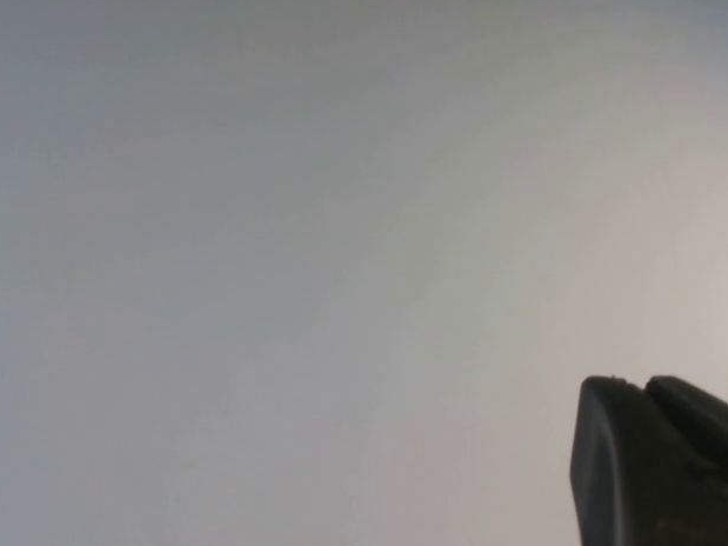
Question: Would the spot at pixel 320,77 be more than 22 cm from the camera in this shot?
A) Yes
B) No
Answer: A)

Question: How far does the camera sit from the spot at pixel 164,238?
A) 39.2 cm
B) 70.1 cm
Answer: A)

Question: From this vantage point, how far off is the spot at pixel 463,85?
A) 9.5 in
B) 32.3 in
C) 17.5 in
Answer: C)

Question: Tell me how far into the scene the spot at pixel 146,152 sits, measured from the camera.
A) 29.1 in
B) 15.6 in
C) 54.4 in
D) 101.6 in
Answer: B)

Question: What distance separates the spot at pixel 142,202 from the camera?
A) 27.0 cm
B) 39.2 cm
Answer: B)

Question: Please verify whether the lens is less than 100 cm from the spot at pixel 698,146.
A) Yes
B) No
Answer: A)

